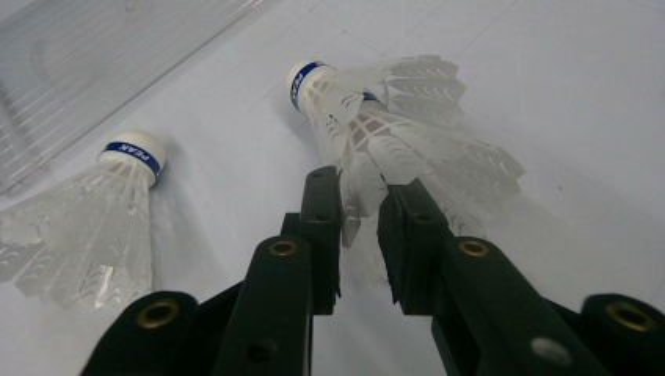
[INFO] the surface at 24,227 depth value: 11 cm
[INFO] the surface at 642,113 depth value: 15 cm
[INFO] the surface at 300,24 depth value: 21 cm
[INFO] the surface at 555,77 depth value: 16 cm
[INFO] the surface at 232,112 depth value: 18 cm
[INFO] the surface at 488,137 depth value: 15 cm
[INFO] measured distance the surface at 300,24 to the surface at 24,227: 17 cm
